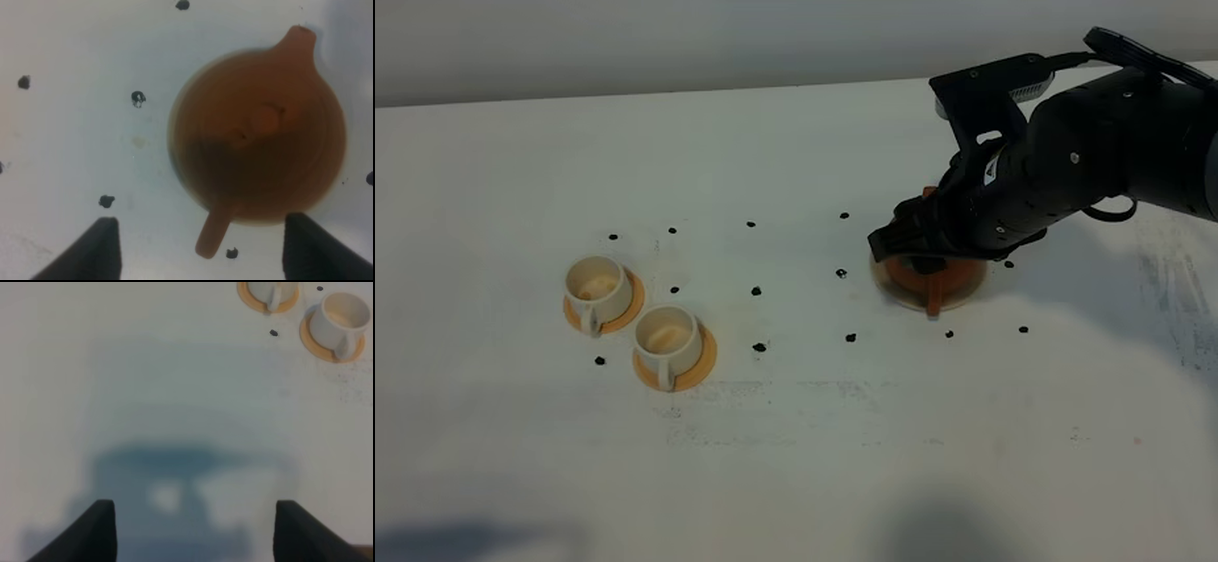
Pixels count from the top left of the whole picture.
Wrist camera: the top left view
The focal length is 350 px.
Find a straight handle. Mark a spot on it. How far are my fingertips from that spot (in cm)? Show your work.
Where the fingertips would meet: pixel (198, 232), depth: about 12.0 cm
Straight handle: pixel (213, 233), depth: about 16.8 cm
Forward = object depth - fingertip depth = 16.8 - 12.0 = 4.8 cm
Right of the fingertips: about 0.9 cm
Down from the fingertips: about 1.3 cm
Straight-line distance = sqrt(forward^2 + right^2 + down^2) = sqrt(4.8^2 + 0.9^2 + 1.3^2) = 5.1 cm
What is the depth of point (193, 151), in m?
0.170
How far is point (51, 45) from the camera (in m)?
0.249
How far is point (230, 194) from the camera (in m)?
0.166
